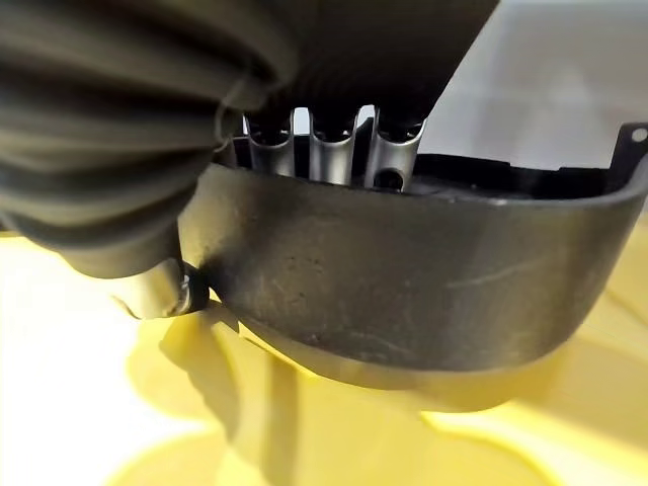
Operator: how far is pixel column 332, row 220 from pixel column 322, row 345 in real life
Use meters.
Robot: It comes to 0.041 meters.
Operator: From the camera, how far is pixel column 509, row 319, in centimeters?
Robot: That's 8.4 centimeters.
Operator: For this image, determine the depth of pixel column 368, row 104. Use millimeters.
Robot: It's 97 millimeters away.
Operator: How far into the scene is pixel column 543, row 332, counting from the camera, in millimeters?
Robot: Pixel column 543, row 332 sits about 90 millimeters away.
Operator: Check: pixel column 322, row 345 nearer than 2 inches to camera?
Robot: No.
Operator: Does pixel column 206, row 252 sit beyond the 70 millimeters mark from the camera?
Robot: Yes.
